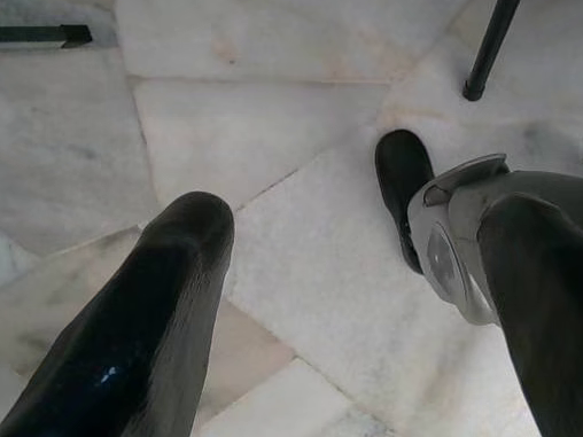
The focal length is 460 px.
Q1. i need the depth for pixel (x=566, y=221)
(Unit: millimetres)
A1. 82 mm

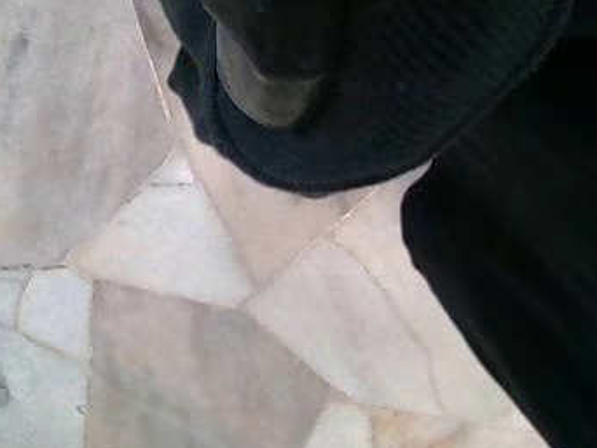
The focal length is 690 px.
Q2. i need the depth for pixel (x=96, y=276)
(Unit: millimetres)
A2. 768 mm

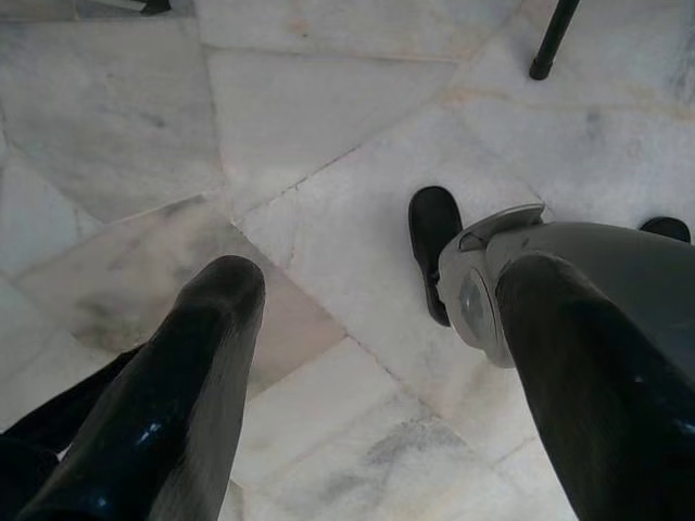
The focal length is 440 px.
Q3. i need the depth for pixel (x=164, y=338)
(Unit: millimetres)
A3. 65 mm

